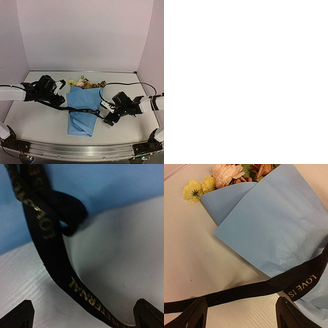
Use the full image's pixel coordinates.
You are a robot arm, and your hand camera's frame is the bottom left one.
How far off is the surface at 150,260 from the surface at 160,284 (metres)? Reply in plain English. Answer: Roughly 0.036 meters in a straight line.
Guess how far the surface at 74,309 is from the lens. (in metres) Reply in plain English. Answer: Somewhere near 0.127 meters.
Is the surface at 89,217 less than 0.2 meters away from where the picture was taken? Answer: Yes
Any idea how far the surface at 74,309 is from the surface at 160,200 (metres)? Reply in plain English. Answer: Looks like 0.174 meters.
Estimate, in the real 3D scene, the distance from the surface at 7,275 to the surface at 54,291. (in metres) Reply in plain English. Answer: I'd say 0.057 meters.
